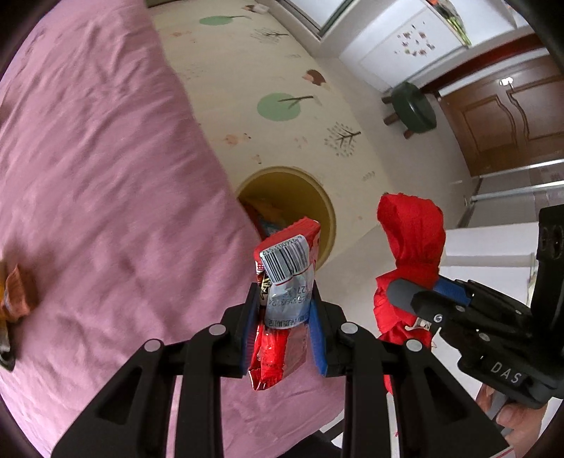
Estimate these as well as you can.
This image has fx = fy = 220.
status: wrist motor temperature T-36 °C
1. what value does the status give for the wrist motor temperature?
the wrist motor temperature is given as T-36 °C.
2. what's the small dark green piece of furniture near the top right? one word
stool
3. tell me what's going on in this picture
two black robot grippers are holding crinkly red items in a room, with a pink-covered surface on the left and a round open bin on a patterned mat.
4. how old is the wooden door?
i can't tell how old the door is from a photo.
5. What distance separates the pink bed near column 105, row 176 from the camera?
Approx. 6.7 inches.
